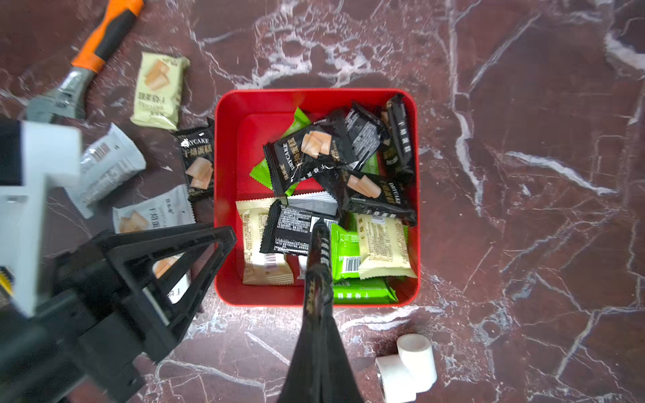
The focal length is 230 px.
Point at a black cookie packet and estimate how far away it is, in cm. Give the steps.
Pixel: (314, 150)
Endpoints: (269, 171), (348, 137)
Size in pixels = √((348 − 269)² + (171 − 137)²) = 86 px
Physical size ≈ 8.7 cm
Distance from the camera = focal length × physical size ÷ size in pixels = 230 × 8.7 ÷ 86 = 23.3 cm
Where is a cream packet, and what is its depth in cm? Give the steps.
Pixel: (160, 81)
Endpoints: (136, 86), (181, 94)
Size in pixels = √((181 − 136)² + (94 − 86)²) = 46 px
Physical size ≈ 4.8 cm
Distance from the camera = focal length × physical size ÷ size in pixels = 230 × 4.8 ÷ 46 = 24.0 cm
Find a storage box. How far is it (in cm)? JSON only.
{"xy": [254, 115], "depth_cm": 26.3}
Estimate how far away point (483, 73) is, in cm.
26.4
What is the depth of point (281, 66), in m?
0.267
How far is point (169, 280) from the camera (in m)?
0.190
